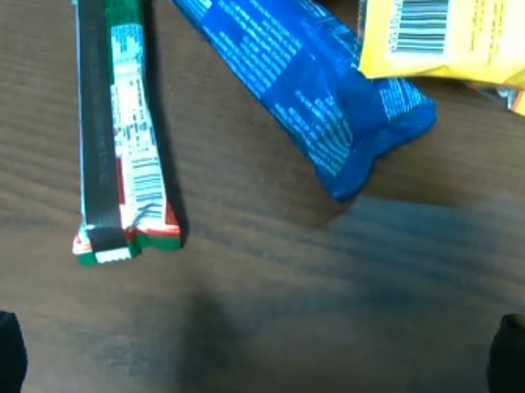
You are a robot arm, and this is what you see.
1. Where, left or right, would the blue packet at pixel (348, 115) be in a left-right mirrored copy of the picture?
left
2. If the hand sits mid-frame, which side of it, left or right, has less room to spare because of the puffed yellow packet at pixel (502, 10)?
right
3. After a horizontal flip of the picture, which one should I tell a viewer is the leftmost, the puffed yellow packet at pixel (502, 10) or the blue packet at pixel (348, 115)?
the puffed yellow packet
